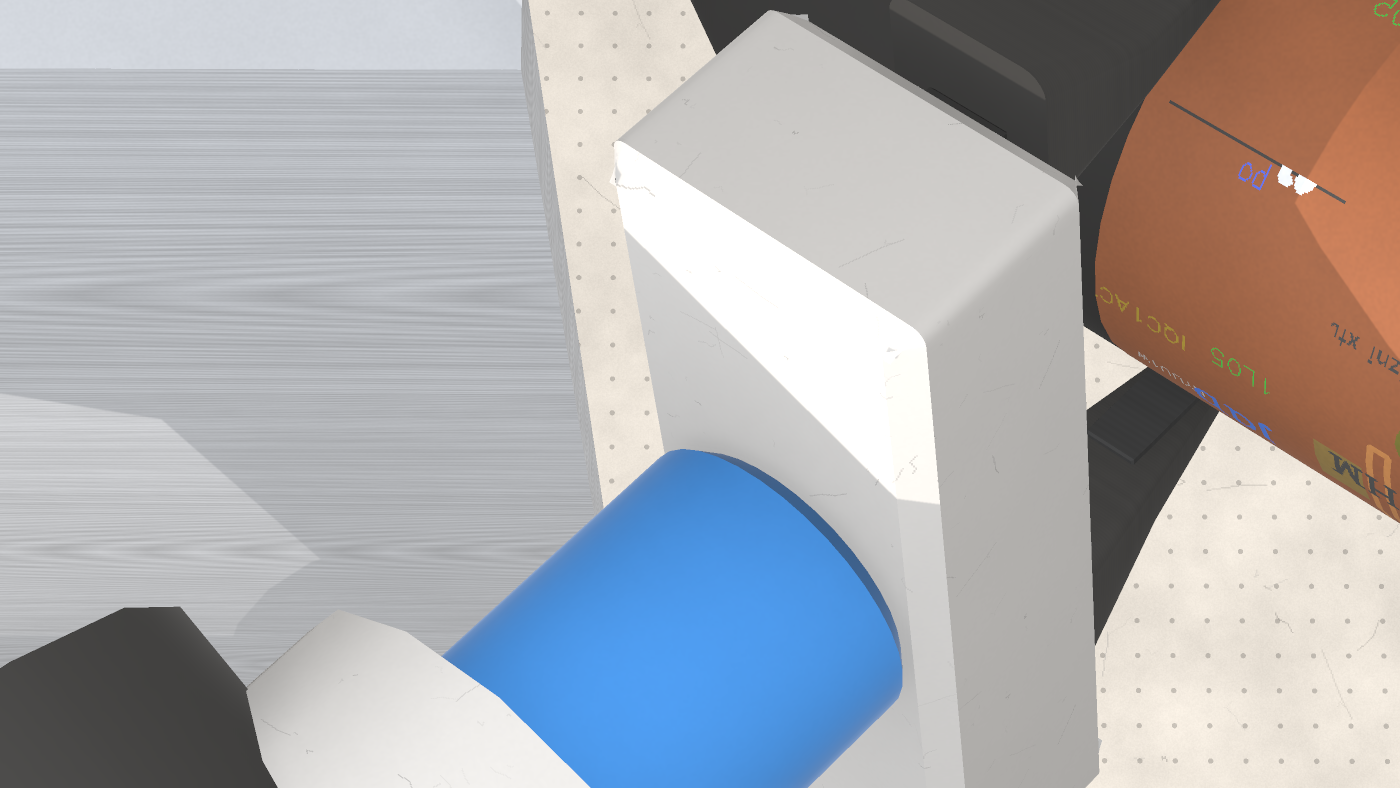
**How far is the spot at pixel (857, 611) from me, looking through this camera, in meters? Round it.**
0.52 m

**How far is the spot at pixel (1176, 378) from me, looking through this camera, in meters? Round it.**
0.58 m

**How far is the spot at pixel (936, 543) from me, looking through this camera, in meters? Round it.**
0.52 m

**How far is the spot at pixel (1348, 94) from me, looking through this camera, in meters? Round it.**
0.54 m

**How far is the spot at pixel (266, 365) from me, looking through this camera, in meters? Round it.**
0.90 m

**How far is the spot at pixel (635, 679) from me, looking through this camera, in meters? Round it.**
0.51 m

